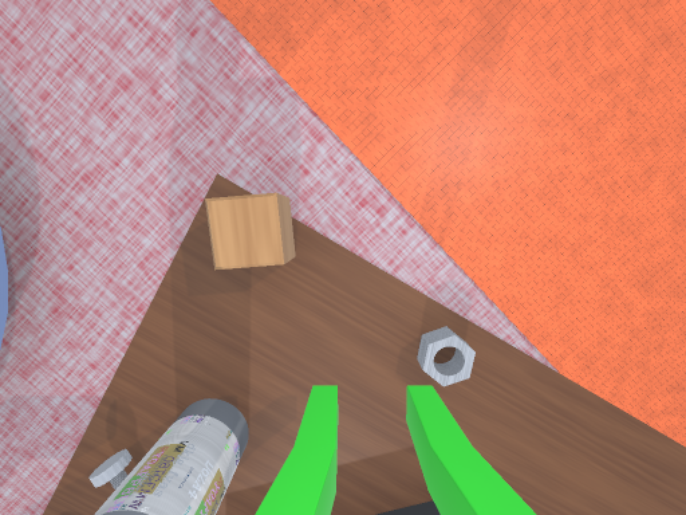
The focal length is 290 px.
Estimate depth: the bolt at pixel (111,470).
16.4 centimetres
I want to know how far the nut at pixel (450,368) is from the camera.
16.3 centimetres
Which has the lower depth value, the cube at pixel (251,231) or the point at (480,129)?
the cube at pixel (251,231)
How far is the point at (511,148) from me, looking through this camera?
105.7 centimetres
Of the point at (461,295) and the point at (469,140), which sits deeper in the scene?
the point at (469,140)
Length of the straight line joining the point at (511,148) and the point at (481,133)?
12.2 centimetres
